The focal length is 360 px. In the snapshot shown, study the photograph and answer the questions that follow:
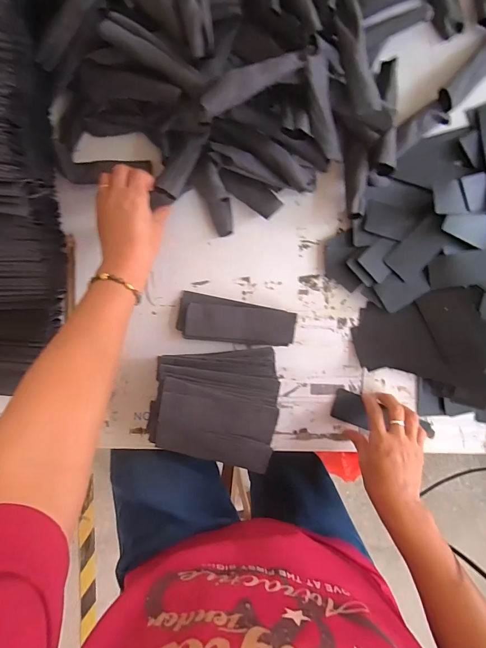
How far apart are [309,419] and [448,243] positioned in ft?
1.034

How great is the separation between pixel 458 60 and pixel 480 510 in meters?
1.586

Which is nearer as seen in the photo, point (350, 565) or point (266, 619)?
point (266, 619)

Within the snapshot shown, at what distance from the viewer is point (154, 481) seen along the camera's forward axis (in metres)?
0.508

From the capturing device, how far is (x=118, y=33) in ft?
1.223

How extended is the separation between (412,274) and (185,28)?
0.396 metres

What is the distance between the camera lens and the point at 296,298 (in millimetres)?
524

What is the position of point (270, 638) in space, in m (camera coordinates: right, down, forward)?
(0.018, 0.205, 0.236)

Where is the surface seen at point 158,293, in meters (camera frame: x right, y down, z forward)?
(-0.122, -0.044, 0.519)

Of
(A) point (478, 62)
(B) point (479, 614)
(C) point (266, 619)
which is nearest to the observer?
(C) point (266, 619)

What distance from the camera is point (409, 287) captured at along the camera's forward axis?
0.504 metres

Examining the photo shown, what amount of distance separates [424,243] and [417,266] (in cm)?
3.2

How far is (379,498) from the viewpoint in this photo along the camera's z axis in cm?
45.2

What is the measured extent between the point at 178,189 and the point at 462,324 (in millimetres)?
422

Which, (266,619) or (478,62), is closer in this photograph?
(266,619)

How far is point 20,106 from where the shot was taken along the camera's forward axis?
1.306 feet

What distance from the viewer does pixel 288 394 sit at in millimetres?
537

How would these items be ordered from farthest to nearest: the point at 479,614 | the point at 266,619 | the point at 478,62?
1. the point at 478,62
2. the point at 479,614
3. the point at 266,619

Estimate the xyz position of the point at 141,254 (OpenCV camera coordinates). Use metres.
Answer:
(-0.114, -0.078, 0.406)

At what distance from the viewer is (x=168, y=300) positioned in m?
0.521

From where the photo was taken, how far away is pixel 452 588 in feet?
1.246

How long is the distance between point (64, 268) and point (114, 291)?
183 mm

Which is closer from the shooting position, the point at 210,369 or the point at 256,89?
the point at 256,89
